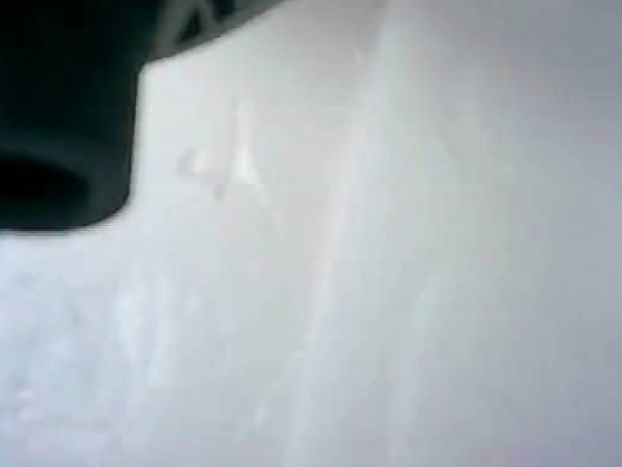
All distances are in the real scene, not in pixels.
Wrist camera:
Find the distance between the spot at pixel column 617, row 90 and the spot at pixel column 620, row 65. A rough figure will do. Reply in plain English.
It comes to 9 mm.

distance from camera to the spot at pixel column 620, row 65? A rough figure will do. Reply in plain English.
It's about 191 mm away.

Where along the depth axis is the spot at pixel column 208, row 62, counting from the camera? A rough figure will do. Reply in plain English.
About 190 mm.

Tell me how far into the scene the spot at pixel column 593, row 5 sits, measured from the camera. A rough figure will do. Reply in plain English.
Somewhere near 183 mm.

Any idea how far the spot at pixel column 518, row 40 is from the spot at pixel column 401, row 6? A rough figure will do. Reply in plain English.
They're about 42 mm apart.

What depth would a depth sensor at the camera report for the spot at pixel column 401, row 6? A rough figure will do. Reply in plain English.
Looks like 184 mm.

Looking at this photo, what's the depth of the spot at pixel column 518, row 40? A rough figure will do. Reply in plain English.
About 188 mm from the camera.

